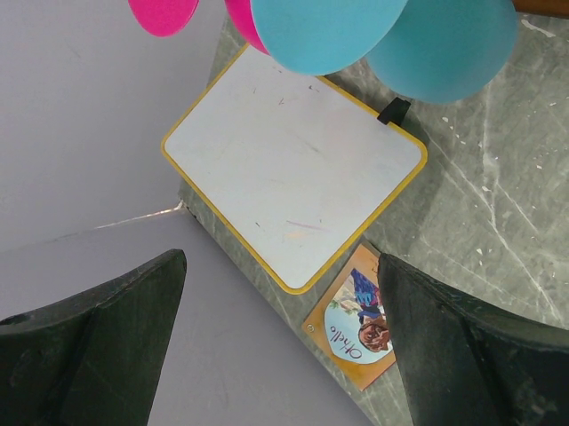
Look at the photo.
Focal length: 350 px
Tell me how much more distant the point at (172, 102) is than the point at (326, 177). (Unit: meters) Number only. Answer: 0.200
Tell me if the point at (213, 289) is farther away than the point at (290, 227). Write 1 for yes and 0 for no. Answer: 1
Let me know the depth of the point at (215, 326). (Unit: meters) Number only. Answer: 0.583
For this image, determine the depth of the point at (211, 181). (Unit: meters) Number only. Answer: 0.443
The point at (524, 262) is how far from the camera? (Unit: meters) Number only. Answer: 0.342
